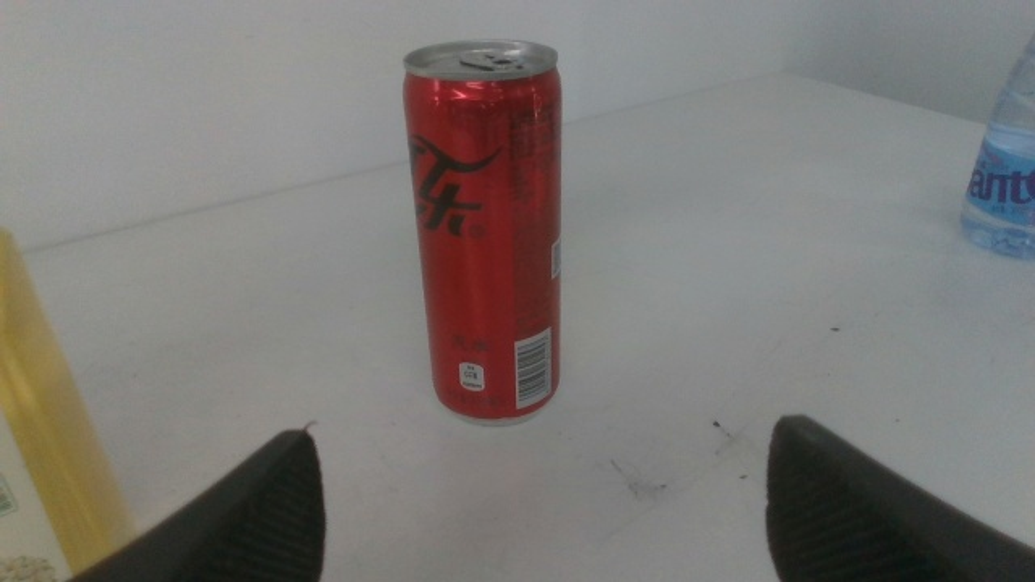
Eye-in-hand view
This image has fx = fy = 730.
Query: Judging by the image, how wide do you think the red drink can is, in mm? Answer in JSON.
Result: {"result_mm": 54}
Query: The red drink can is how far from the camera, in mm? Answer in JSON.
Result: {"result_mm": 263}
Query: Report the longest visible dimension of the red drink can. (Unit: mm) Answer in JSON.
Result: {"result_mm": 154}
